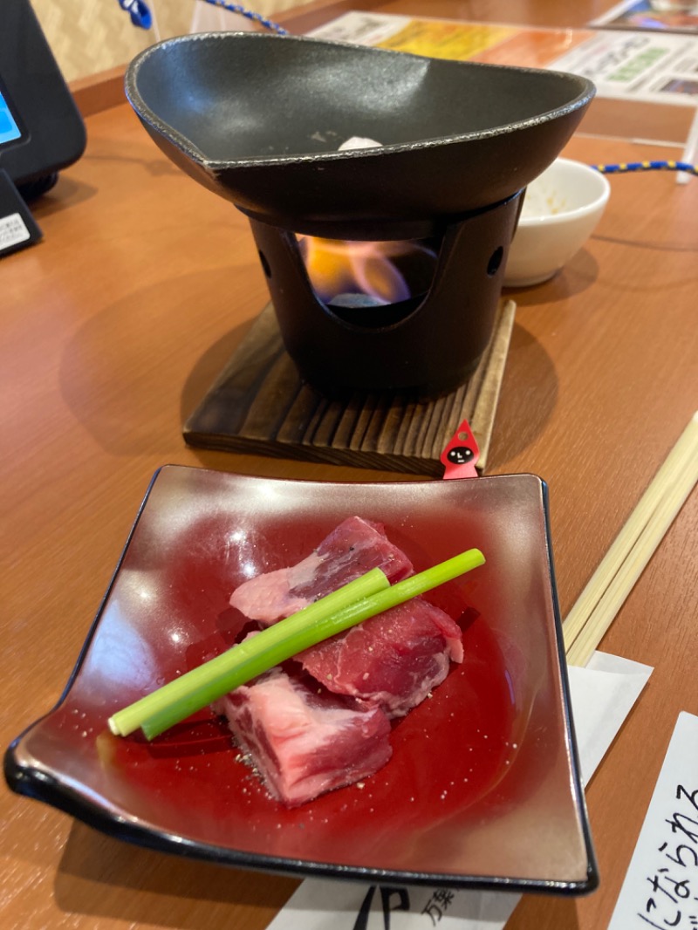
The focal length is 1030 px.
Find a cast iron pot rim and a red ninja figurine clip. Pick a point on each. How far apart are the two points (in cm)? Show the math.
Cast iron pot rim: at (337, 154), depth ≈ 32.1 cm
Red ninja figurine clip: at (461, 454), depth ≈ 39.9 cm
Difference across the image ≈ 10.4 cm
Depth difference = 39.9 − 32.1 = 7.8 cm
Total distance = √(difference across the image² + depth difference²) = √(10.4² + 7.8²) = 13.0 cm
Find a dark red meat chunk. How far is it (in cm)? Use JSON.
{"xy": [388, 657], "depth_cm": 30.9}
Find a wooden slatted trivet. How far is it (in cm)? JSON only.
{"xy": [343, 425], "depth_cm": 41.9}
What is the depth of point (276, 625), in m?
0.314
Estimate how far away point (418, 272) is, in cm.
39.9
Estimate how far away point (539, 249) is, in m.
0.489
